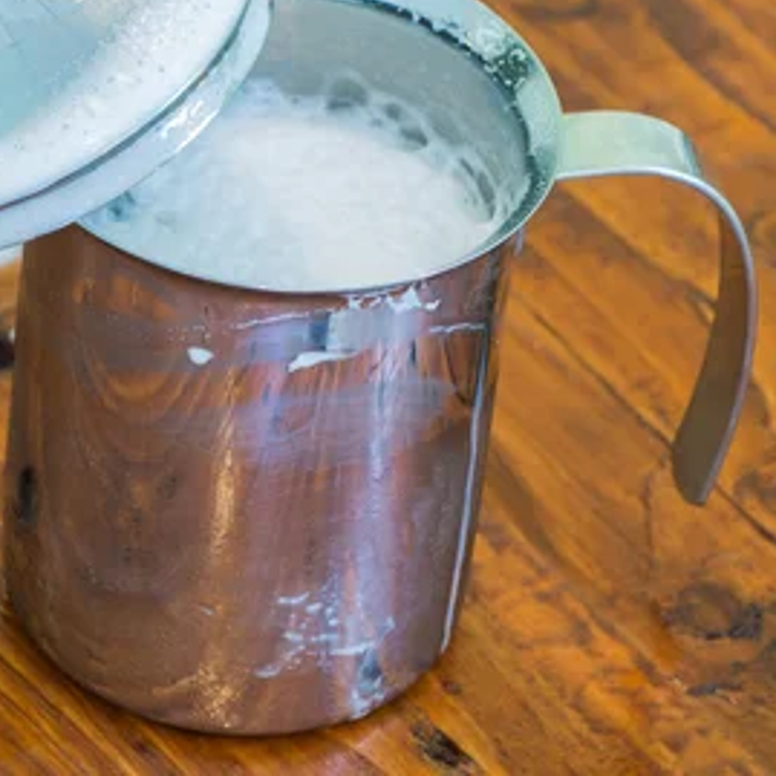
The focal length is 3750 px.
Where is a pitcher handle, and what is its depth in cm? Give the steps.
Location: (734, 284)
Endpoints: (630, 113), (708, 497)
Size in the image = √((708 − 630)² + (497 − 113)²) = 392 px
Physical size ≈ 8.1 cm
Depth = focal length × physical size / size in the image = 3750 × 8.1 / 392 = 77.5 cm
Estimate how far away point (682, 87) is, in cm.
94.9
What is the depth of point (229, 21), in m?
0.706
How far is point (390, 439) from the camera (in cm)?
74.9
